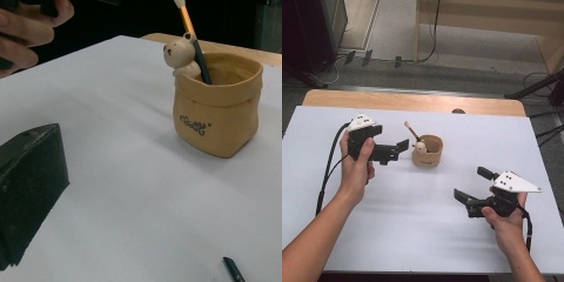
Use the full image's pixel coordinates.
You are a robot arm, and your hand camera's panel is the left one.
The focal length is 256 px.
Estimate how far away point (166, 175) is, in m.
0.234
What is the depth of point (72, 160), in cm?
26.8
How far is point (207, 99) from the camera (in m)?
0.208
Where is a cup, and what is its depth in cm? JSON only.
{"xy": [217, 110], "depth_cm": 21.1}
